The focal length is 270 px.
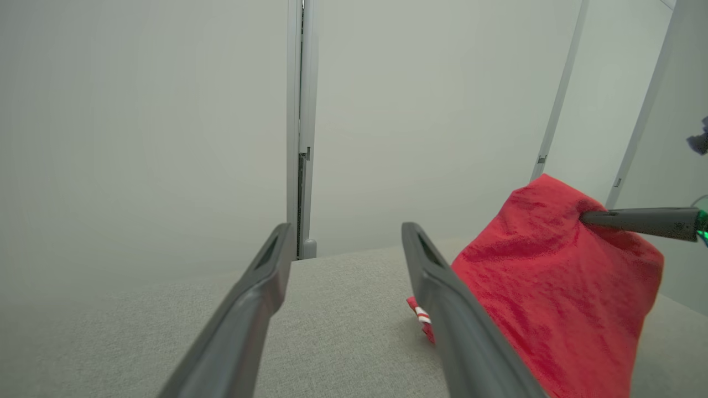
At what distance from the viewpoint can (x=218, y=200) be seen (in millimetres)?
640

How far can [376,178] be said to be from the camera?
80.9 cm

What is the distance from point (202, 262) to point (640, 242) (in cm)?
77.7

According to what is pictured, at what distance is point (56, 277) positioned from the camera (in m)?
0.542

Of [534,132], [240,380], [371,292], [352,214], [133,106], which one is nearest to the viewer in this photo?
[240,380]

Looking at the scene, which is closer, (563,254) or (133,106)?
(563,254)

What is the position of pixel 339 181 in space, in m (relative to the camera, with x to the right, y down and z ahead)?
(-0.036, -0.035, 0.766)

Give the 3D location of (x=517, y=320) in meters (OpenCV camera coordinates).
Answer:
(0.152, 0.117, 0.248)

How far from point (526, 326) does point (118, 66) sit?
28.55 inches

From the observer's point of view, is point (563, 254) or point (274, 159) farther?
point (274, 159)

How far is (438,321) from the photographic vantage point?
7.1cm

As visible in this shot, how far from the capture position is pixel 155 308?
30.6cm

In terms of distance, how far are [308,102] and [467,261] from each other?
520 mm

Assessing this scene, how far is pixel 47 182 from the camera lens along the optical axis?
48.8 cm

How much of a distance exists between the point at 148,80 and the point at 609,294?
29.33 inches

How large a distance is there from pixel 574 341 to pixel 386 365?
0.168 meters

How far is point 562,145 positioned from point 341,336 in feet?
3.752

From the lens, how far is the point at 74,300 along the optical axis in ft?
1.033

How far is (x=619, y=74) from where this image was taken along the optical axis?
88.4 centimetres

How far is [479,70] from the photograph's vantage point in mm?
803

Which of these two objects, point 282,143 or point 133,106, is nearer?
point 133,106

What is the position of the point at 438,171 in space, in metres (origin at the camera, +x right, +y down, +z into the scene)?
(0.279, -0.071, 0.887)

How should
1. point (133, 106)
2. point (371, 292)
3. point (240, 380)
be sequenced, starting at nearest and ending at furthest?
point (240, 380), point (371, 292), point (133, 106)
